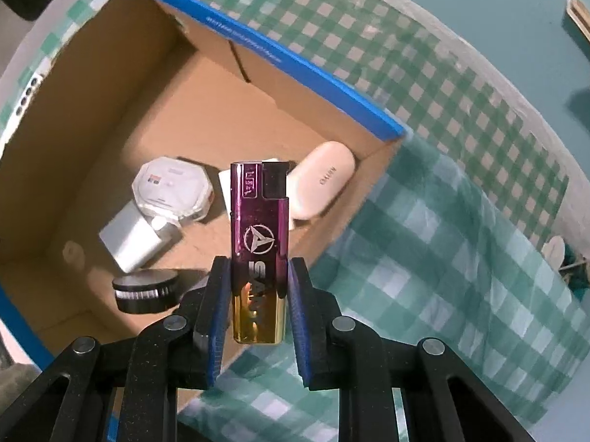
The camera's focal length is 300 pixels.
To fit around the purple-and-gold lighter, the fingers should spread 0.8 inches.
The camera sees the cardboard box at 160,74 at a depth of 10.9 inches.
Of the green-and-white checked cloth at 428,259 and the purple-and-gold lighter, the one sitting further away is the green-and-white checked cloth.
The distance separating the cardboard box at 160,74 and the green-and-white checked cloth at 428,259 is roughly 12.4 inches.
